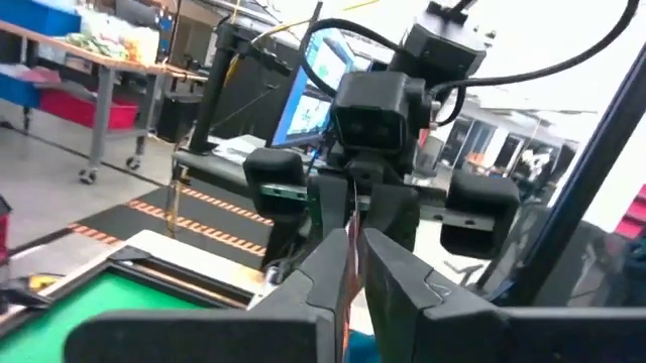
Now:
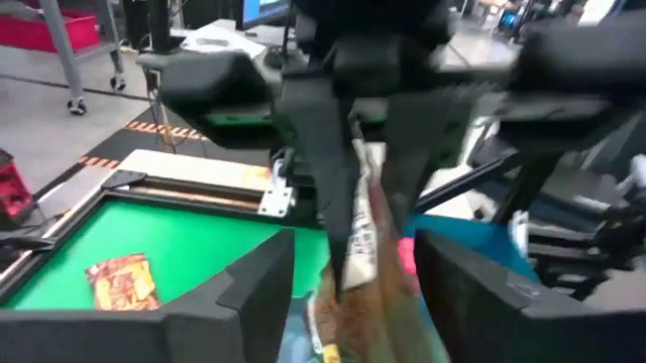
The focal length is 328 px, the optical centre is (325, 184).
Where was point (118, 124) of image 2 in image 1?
[119, 199]
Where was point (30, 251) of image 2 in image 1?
[23, 307]
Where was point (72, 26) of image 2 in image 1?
[115, 110]
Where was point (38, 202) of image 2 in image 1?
[10, 259]
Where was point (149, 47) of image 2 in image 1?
[186, 146]
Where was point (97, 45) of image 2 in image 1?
[130, 129]
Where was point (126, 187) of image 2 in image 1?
[129, 262]
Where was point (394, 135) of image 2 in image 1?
moved
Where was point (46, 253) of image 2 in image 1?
[38, 312]
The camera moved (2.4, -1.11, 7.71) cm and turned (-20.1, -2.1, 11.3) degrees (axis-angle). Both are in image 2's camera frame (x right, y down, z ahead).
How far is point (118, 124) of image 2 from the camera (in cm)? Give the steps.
Match in image 1: (119, 199)
Lens distortion: small
Without the rotation = (119, 199) rotated by (20.1, 2.1, -11.3) degrees = (126, 123)
Disparity in x = 126 - 118 = 8 px, too small to triangulate
Depth ≈ 247.2 cm
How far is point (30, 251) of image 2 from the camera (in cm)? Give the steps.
Match in image 1: (23, 307)
Lens distortion: small
Without the rotation = (23, 307) rotated by (20.1, 2.1, -11.3) degrees = (85, 234)
Disparity in x = 85 - 30 = 55 px
Pixels from centre = 85 - 325 = -240 px
Depth = (focal length * move right - pixels from centre * move ahead) / disparity = (328 * 2.4 - (-240) * 7.71) / 55 = (787.2 - (-1850.4)) / 55 = 2637.6 / 55 = 48.0 cm
